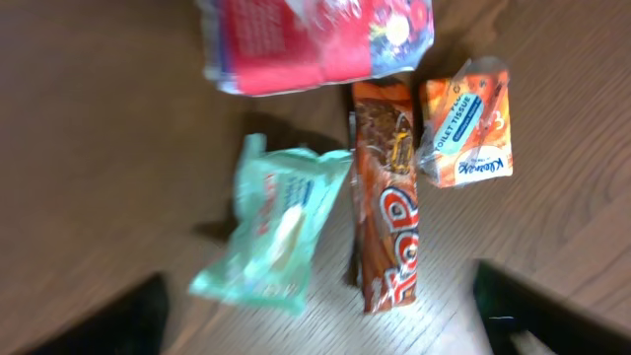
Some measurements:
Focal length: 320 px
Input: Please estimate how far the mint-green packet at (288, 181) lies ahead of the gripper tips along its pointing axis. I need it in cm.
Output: It's 10.9 cm.
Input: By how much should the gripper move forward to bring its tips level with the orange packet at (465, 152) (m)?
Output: It's 0.131 m.
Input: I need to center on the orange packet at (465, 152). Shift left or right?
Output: I'd say right.
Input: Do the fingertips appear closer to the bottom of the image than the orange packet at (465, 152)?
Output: Yes.
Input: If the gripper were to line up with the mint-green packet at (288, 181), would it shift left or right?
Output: The mint-green packet at (288, 181)? left.
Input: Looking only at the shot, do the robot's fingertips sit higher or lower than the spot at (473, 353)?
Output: In the shot, the robot's fingertips appear higher than the spot at (473, 353).
